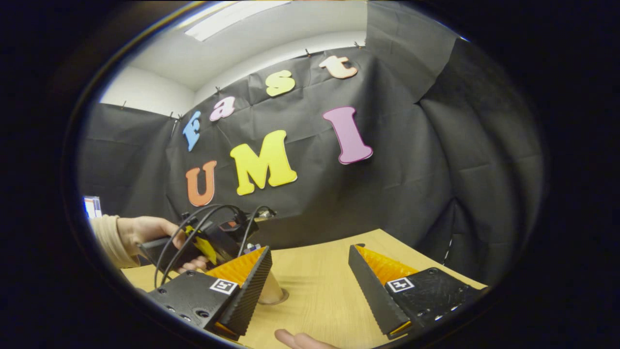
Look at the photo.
The spot at (x=333, y=266) appears at a camera distance of 16.5 inches.
Judging by eye, the spot at (x=266, y=253) is 5.0 inches from the camera.
Judging by eye, the spot at (x=230, y=150) is 33.5 inches from the camera.
The photo places the spot at (x=313, y=245) at a depth of 26.6 inches.
The spot at (x=191, y=115) is at a depth of 40.2 inches.
